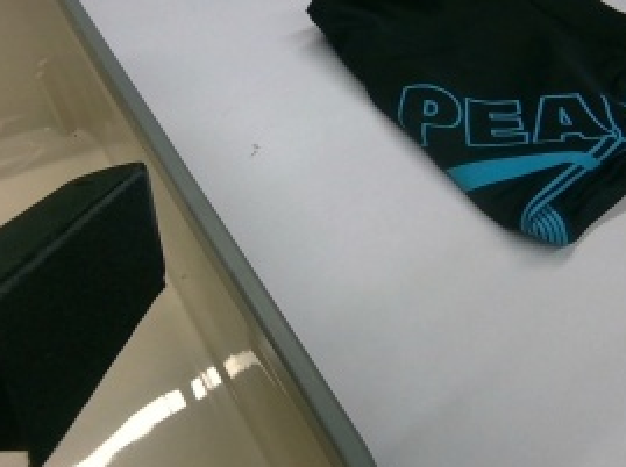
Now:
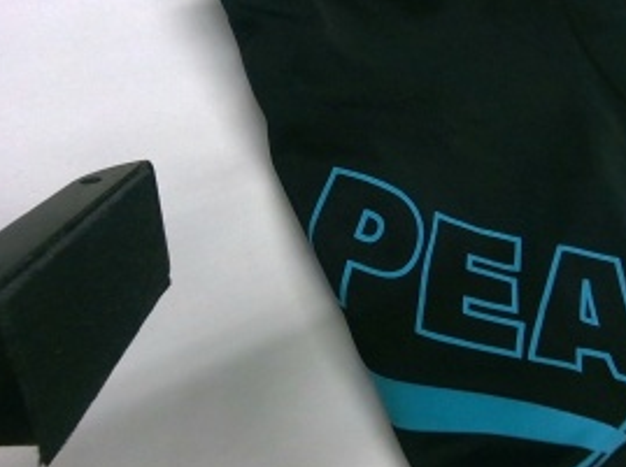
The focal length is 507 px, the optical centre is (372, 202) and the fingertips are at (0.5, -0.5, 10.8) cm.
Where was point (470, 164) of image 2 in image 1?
[480, 73]
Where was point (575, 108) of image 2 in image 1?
[538, 35]
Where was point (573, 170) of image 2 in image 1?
[543, 63]
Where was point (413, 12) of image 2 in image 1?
[427, 12]
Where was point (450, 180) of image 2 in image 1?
[470, 82]
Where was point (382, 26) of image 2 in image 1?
[411, 21]
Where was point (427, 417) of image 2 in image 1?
[481, 179]
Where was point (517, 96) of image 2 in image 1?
[500, 37]
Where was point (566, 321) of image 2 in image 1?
[553, 126]
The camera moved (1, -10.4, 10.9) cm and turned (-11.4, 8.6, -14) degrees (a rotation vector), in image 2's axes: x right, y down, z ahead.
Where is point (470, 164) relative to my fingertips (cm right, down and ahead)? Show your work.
Match in image 1: (480, 73)
Lens distortion: small
Without the rotation = (480, 73) rotated by (11.4, -8.6, 14) degrees = (449, -13)
Shift in y = -13 − 164 = -177 px
Pixels from centre = -13 − 202 = -215 px
Depth = (focal length × move down − pixels from centre × move ahead) / shift = (507 × (-10.4) − (-215) × 10.9) / (-177) = (-5272.8 − (-2343.5)) / (-177) = -2929.3 / (-177) = 16.5 cm
Right of the camera = (x − centre x) × depth / focal length = (470 − 372) × 16.5 / 507 = 3.2 cm
Down from the camera = (y − centre y) × depth / focal length = (164 − 202) × 16.5 / 507 = -1.2 cm
Offset = (right, down, depth) − fingertips = (3.2, -1.2, 16.5) − (0.5, -0.5, 10.8) = (2.7, -0.7, 5.7) cm
Would closing now pinch that exact spot? no
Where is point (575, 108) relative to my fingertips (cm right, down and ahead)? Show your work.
Match in image 1: (538, 35)
Lens distortion: small
Without the rotation = (538, 35) rotated by (11.4, -8.6, 14) degrees = (516, -35)
Shift in y = -35 − 108 = -143 px
Pixels from centre = -35 − 202 = -237 px
Depth = (focal length × move down − pixels from centre × move ahead) / shift = (507 × (-10.4) − (-237) × 10.9) / (-143) = (-5272.8 − (-2583.3)) / (-143) = -2689.5 / (-143) = 18.8 cm
Right of the camera = (x − centre x) × depth / focal length = (575 − 372) × 18.8 / 507 = 7.5 cm
Down from the camera = (y − centre y) × depth / focal length = (108 − 202) × 18.8 / 507 = -3.5 cm
Offset = (right, down, depth) − fingertips = (7.5, -3.5, 18.8) − (0.5, -0.5, 10.8) = (7.0, -3.0, 8.0) cm
Would closing now pinch that exact spot? no
